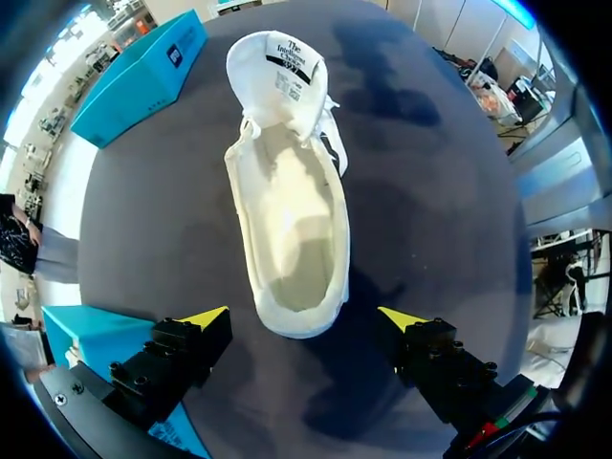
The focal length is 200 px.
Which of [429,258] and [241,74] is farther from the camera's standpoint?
[429,258]

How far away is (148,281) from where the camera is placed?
8.91 inches

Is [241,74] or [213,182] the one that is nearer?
[241,74]

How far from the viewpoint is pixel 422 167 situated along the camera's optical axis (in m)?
0.228

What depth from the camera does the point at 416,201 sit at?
0.221m

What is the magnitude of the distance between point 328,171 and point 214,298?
194mm

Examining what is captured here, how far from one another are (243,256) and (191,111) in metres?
0.285

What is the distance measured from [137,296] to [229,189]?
228mm

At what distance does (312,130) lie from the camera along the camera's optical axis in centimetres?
12.0

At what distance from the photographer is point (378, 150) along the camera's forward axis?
9.27 inches

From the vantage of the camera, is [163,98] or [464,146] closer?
[464,146]

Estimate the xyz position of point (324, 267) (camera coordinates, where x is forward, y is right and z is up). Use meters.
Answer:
(0.209, 0.021, -0.035)

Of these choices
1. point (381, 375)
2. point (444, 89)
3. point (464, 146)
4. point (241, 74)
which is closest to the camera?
point (241, 74)

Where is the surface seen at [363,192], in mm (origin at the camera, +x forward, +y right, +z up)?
(227, 70, 49)

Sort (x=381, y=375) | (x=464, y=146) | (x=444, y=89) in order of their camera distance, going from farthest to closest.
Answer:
(x=444, y=89), (x=464, y=146), (x=381, y=375)

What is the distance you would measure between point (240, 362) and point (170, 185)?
26.5 centimetres

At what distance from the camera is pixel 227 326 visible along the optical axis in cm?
9.9

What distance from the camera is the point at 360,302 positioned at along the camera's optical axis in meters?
0.207

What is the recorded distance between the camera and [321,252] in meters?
0.211

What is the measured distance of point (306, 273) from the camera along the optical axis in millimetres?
208

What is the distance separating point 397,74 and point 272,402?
56.6cm

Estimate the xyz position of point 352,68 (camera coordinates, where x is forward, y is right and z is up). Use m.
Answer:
(0.267, 0.087, 0.300)

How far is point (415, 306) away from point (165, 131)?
0.477 m
